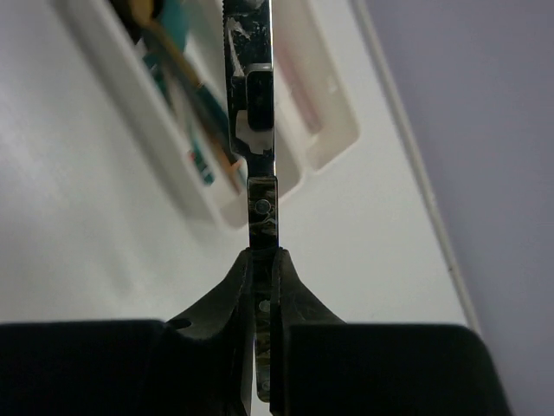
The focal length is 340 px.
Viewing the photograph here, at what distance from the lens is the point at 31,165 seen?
23.7cm

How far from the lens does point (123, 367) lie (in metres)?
0.031

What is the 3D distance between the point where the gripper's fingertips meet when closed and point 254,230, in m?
0.020

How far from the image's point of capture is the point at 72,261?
0.824 ft

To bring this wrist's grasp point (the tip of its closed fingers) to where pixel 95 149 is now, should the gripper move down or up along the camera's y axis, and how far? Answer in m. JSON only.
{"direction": "up", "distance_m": 0.066}

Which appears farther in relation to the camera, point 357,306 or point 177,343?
point 357,306

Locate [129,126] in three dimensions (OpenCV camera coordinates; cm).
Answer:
(-12.2, -6.8, 27.7)

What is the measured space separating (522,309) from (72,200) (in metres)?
0.666

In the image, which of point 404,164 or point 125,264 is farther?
point 404,164

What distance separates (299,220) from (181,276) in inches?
5.96

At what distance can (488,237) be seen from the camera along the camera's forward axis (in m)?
0.539

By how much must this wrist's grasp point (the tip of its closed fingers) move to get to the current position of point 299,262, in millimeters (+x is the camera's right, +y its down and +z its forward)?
(29, 40, 246)

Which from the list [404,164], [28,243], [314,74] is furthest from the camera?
[404,164]

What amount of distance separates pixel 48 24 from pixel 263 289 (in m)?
0.264

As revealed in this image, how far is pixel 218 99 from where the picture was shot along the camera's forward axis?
30.7 cm

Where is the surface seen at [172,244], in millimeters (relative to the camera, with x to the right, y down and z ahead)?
(-93, 30, 301)

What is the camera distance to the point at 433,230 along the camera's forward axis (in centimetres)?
60.4

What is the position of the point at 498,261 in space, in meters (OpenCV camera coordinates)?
(0.357, 0.083, 0.550)

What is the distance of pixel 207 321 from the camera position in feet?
0.241

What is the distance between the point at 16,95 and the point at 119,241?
0.403 ft

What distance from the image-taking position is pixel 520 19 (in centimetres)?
37.5

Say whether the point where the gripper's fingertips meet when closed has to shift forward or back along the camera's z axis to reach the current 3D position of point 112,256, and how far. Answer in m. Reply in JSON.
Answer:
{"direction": "forward", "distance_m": 0.120}

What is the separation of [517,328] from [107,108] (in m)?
0.706

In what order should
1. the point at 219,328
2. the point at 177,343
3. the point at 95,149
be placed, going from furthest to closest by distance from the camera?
the point at 95,149 > the point at 219,328 > the point at 177,343

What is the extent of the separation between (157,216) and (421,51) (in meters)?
0.407

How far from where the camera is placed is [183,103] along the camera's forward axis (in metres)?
0.295

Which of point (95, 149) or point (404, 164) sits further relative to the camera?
point (404, 164)
